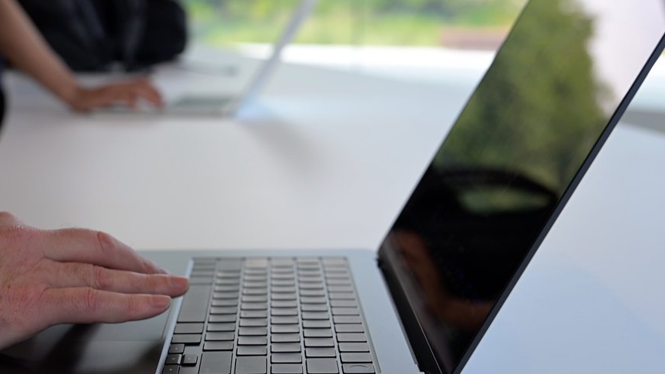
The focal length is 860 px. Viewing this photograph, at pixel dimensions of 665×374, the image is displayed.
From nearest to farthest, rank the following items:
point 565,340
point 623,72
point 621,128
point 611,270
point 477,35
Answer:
1. point 623,72
2. point 565,340
3. point 611,270
4. point 621,128
5. point 477,35

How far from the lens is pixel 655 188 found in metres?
1.12

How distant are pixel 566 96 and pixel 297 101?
1301 mm

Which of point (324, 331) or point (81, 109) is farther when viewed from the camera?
point (81, 109)

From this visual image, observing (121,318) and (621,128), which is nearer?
(121,318)

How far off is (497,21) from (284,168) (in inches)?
211

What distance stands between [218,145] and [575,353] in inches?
34.8

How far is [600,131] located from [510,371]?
0.17 metres

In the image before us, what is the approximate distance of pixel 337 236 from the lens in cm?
90

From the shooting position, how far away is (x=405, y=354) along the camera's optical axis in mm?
559

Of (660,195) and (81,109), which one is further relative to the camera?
(81,109)

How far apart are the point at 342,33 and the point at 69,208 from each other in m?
5.81

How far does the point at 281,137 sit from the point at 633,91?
39.2 inches

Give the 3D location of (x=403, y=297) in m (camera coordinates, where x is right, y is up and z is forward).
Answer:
(0.05, -0.08, 0.66)

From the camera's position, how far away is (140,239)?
0.88m

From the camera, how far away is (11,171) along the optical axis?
3.80ft

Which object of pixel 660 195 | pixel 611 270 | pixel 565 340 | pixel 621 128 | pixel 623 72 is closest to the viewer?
pixel 623 72

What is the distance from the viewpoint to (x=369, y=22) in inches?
262

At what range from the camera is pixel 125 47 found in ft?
7.51

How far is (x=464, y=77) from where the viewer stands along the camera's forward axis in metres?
5.84

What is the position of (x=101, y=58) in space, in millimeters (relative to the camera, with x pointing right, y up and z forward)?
(-637, 354, 2343)

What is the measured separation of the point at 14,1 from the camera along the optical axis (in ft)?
6.76

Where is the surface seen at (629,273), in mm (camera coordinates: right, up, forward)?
(269, -78, 789)
